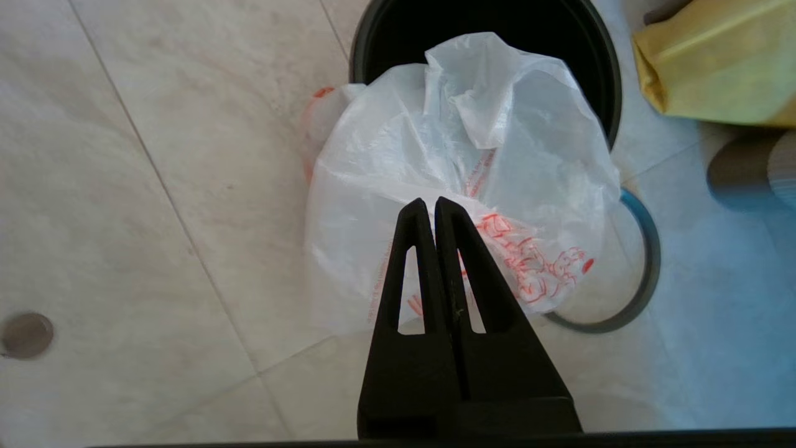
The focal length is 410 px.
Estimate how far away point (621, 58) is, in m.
0.699
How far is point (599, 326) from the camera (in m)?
0.678
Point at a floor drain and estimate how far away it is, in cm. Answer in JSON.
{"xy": [25, 334], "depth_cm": 50.3}
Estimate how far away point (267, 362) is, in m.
0.566
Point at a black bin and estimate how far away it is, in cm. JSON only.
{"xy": [612, 80], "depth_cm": 38.1}
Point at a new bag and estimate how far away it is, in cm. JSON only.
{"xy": [436, 143], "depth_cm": 27.6}
